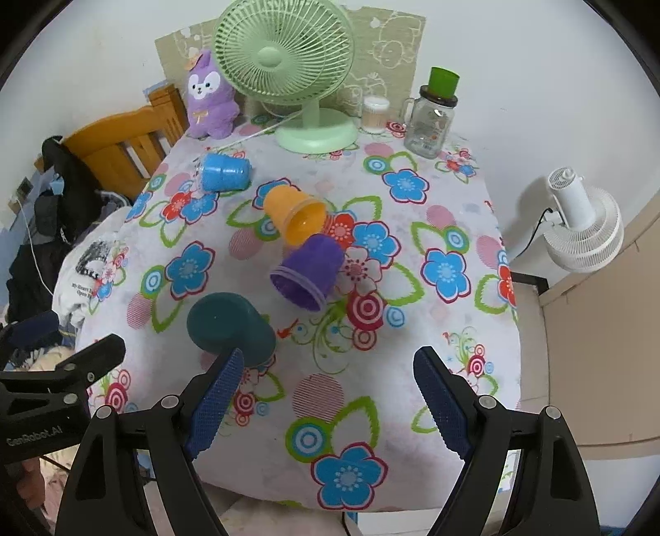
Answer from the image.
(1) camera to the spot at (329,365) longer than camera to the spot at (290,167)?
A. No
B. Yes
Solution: A
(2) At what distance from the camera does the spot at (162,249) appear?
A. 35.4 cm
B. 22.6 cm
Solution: A
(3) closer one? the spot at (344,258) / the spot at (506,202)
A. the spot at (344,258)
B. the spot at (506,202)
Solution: A
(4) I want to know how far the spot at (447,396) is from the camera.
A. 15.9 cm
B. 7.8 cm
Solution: B
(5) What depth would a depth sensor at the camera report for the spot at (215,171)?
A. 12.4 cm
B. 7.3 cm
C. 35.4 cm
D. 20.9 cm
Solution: C
